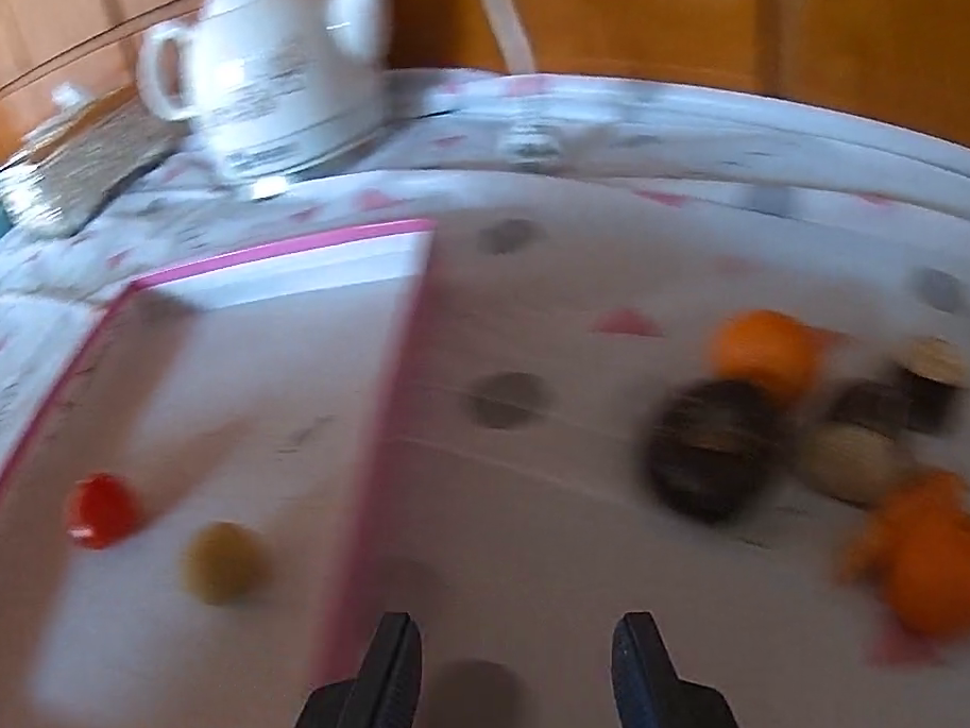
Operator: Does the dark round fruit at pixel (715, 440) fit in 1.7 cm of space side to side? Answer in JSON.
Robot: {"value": false}
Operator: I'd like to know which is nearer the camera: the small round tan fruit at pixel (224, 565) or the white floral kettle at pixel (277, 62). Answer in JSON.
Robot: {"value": "small round tan fruit"}
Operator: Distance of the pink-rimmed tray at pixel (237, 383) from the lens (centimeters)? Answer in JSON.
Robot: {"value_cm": 27.8}
